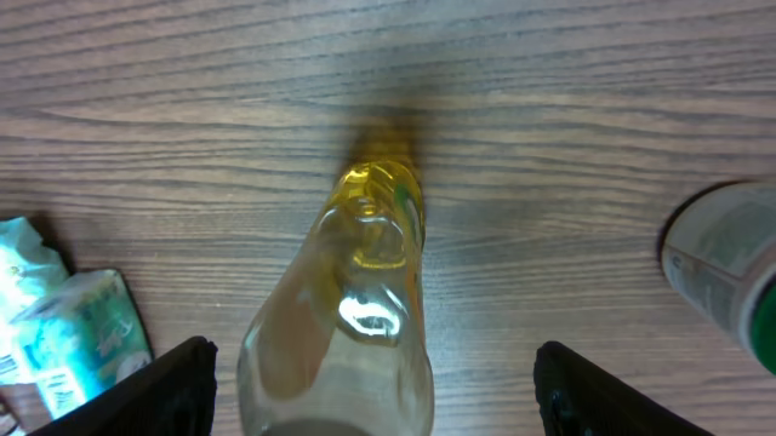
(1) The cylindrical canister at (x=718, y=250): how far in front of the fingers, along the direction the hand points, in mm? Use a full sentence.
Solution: Measured along the approach axis, the fingertips are short of the cylindrical canister at (x=718, y=250) by 73 millimeters.
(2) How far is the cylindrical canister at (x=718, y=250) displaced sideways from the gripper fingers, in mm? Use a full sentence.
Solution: The left/right displacement of the cylindrical canister at (x=718, y=250) relative to the tool tip is 141 millimeters to the right.
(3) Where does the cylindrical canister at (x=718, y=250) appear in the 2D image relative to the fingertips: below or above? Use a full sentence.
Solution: In the 2D image, the cylindrical canister at (x=718, y=250) is above the fingertips.
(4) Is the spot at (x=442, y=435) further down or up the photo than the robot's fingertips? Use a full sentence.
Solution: In the photo, the spot at (x=442, y=435) appears further down.
